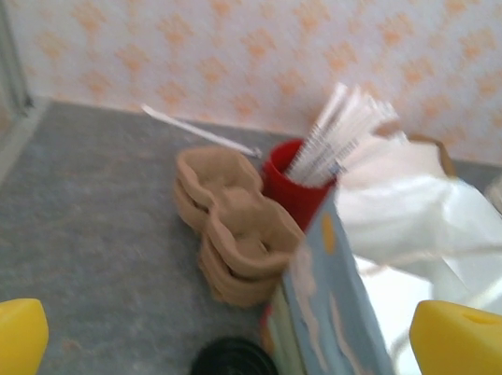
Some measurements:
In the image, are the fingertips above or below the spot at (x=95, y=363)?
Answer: In the image, the fingertips are above the spot at (x=95, y=363).
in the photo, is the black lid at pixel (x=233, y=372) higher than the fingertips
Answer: No.
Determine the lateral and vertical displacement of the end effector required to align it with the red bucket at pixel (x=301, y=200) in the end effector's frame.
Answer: It's 9.7 centimetres to the right and 16.3 centimetres down in the gripper's frame.
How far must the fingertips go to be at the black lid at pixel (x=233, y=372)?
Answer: Estimated at 32.7 centimetres.
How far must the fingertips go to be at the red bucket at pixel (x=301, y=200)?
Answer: Estimated at 40.8 centimetres.
